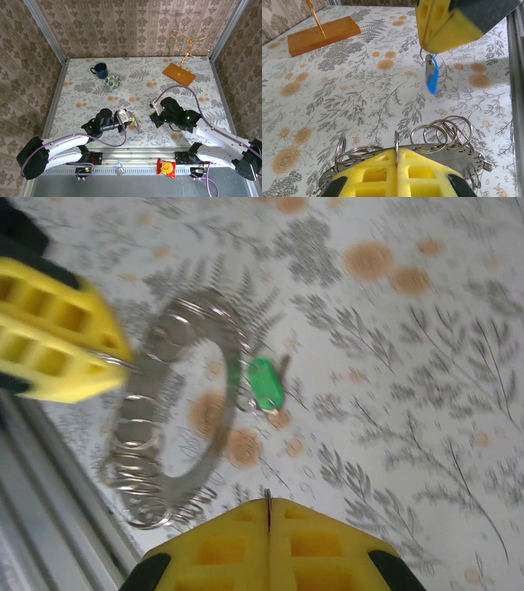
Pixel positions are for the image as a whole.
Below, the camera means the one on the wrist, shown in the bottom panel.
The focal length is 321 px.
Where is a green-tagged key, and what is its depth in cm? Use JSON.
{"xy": [264, 384], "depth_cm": 26.4}
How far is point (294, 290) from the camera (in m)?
0.29
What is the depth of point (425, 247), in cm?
27.8
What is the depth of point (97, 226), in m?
0.37
